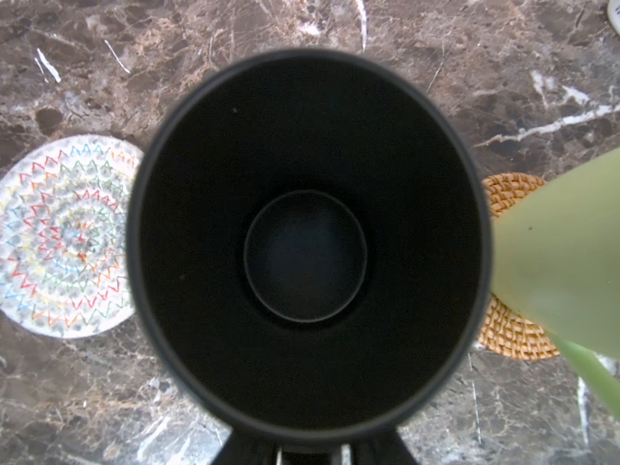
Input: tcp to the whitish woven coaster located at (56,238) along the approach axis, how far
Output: 0.065 meters
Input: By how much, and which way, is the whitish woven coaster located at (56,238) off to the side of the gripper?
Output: left by 0.146 meters
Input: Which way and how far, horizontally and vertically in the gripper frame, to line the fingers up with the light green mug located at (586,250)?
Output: right by 0.093 meters, then up by 0.042 meters
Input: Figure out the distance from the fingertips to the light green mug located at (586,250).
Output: 0.103 meters
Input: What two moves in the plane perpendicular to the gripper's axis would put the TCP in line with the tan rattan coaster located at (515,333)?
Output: right by 0.118 meters, then down by 0.031 meters
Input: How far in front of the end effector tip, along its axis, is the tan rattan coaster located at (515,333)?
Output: 0.051 meters
